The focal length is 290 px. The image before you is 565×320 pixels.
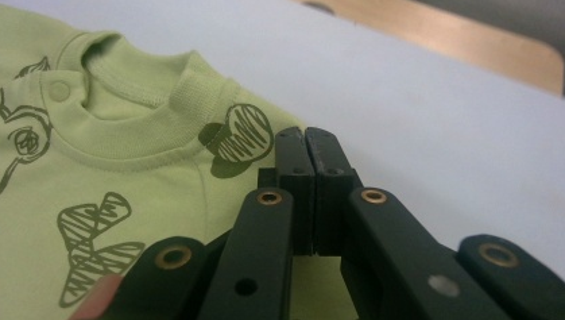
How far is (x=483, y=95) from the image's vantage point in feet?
0.793

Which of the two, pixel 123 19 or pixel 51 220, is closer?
pixel 51 220

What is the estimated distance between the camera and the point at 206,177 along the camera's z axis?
0.558 ft

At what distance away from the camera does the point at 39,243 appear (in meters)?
0.158

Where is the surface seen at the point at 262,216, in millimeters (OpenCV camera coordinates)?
(-5, 13, 70)

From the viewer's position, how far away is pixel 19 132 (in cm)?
18.0

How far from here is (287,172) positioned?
0.292ft

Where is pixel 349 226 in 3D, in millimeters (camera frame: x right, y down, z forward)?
(18, 17, 77)

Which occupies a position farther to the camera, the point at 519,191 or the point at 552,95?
the point at 552,95

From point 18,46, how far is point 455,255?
27.8 cm

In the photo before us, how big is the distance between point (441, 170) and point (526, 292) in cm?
16.7

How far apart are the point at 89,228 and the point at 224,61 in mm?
155

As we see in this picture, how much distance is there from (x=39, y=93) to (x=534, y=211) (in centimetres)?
33.0

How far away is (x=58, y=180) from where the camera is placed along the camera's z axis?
17.1cm

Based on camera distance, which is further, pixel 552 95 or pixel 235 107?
pixel 552 95

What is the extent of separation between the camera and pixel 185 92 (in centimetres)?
17.4

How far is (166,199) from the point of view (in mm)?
167

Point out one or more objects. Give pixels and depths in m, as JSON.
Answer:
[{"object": "collar", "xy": [130, 139], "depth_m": 0.176}]
